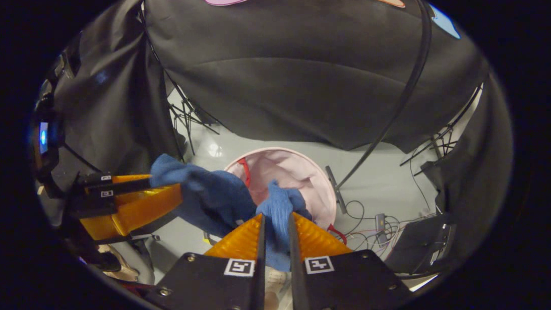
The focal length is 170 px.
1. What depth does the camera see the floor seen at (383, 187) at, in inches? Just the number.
32.9
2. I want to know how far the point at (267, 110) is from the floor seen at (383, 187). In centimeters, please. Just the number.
86.6
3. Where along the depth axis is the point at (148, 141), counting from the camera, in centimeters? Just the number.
75.0
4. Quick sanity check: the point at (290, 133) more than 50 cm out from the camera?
yes
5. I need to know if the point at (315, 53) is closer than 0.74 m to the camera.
yes
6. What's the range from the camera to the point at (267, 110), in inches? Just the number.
29.1
